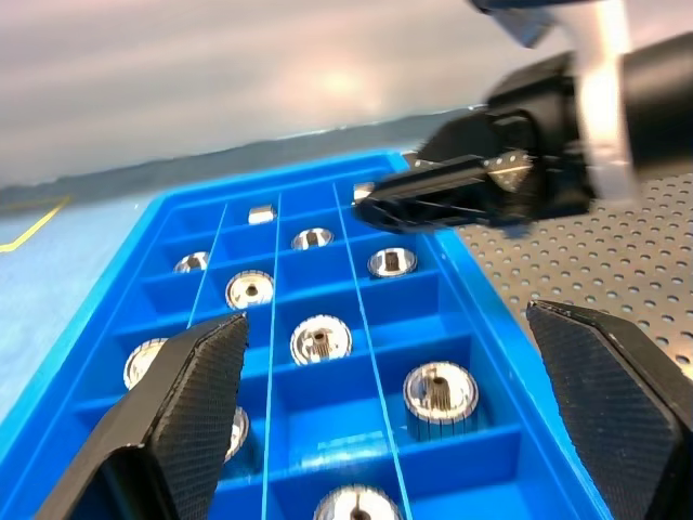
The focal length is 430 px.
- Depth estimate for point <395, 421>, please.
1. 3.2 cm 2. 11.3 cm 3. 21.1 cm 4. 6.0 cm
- 3.
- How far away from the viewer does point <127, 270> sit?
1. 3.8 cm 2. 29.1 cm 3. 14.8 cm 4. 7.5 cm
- 2.
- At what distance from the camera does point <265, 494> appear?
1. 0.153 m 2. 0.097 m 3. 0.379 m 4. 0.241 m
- 1.
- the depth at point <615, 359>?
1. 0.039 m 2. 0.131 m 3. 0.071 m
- 3.
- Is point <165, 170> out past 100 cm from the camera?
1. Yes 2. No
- 2.
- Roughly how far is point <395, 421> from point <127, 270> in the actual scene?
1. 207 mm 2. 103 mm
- 1.
